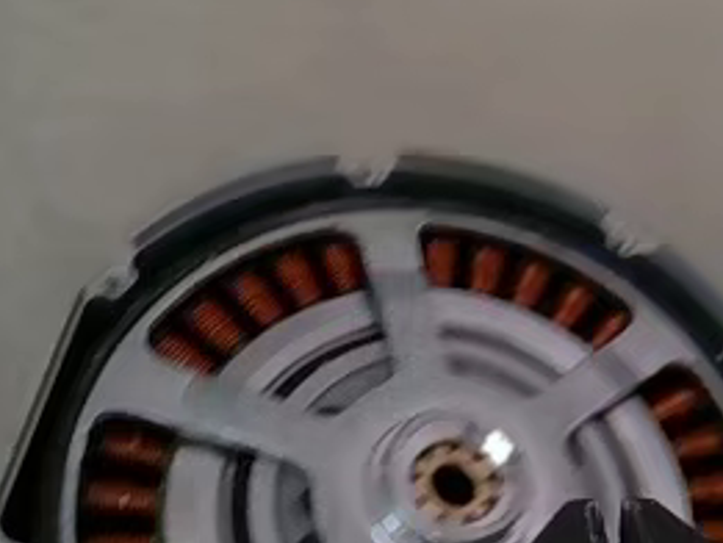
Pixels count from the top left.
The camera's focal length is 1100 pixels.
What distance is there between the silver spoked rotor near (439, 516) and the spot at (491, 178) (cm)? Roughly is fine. approx. 5 cm
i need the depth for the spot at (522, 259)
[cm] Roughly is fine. approx. 13 cm
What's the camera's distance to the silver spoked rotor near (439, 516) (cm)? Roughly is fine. approx. 10 cm
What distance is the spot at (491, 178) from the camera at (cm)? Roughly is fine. approx. 13 cm
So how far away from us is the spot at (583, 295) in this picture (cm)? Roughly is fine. approx. 13 cm
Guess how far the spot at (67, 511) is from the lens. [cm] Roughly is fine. approx. 10 cm
